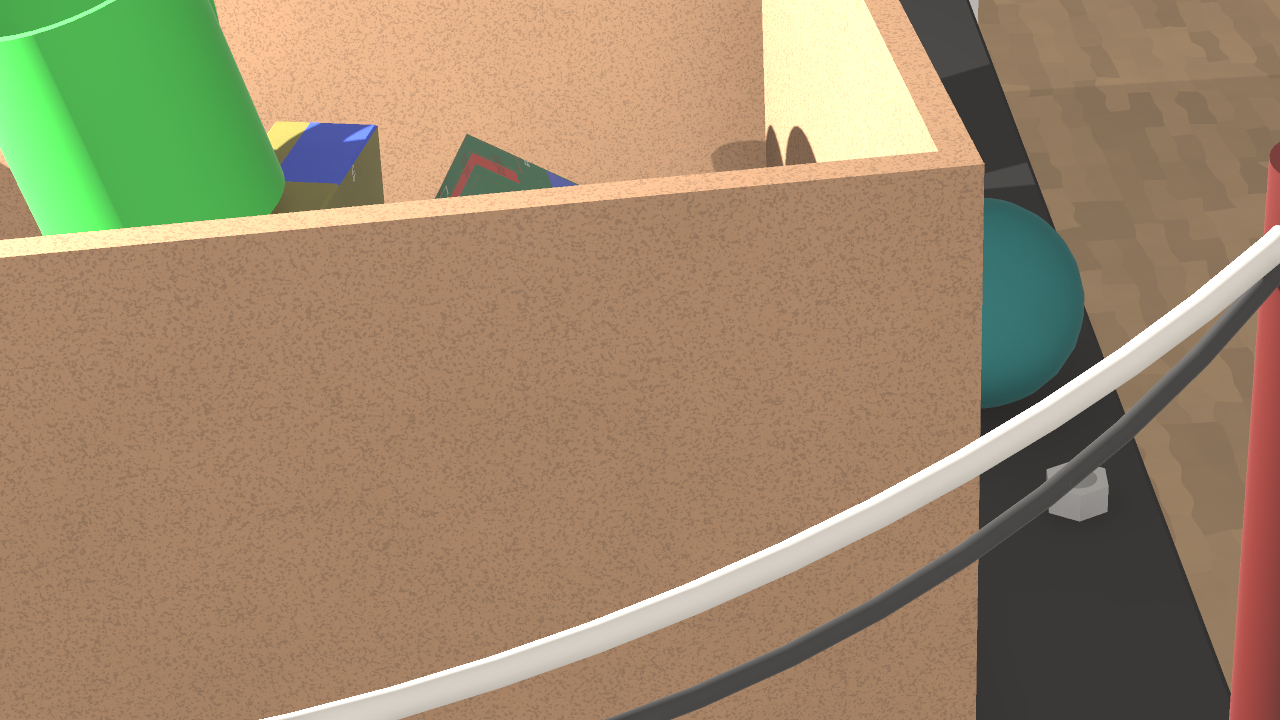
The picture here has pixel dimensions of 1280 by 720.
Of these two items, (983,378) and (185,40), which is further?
(983,378)

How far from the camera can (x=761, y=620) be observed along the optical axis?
0.709 meters

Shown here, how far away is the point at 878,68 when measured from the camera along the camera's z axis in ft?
2.394

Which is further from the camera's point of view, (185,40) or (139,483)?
(185,40)

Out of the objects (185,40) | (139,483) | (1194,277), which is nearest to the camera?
(139,483)

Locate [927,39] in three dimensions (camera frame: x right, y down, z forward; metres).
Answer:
(0.130, -0.145, 1.264)

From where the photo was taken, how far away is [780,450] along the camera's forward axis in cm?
68.5

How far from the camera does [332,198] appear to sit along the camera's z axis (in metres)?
0.855

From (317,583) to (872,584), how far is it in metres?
0.140

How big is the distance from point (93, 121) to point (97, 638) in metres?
0.171

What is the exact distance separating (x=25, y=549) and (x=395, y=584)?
9.0cm

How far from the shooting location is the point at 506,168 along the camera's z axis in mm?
863

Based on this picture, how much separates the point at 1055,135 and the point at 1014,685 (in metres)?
1.994

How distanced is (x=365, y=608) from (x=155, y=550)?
5.4cm

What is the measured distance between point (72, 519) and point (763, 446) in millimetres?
168

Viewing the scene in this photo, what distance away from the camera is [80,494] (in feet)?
2.191

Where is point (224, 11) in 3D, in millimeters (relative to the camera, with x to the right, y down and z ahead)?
(-137, -115, 921)

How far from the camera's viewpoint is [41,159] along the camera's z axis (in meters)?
0.801

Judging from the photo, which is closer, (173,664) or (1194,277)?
(173,664)

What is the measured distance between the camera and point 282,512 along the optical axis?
2.221ft

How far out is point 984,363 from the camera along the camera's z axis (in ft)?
3.094

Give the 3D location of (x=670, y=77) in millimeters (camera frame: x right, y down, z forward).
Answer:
(10, -96, 951)

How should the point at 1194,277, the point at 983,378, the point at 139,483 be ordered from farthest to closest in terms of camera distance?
the point at 1194,277
the point at 983,378
the point at 139,483
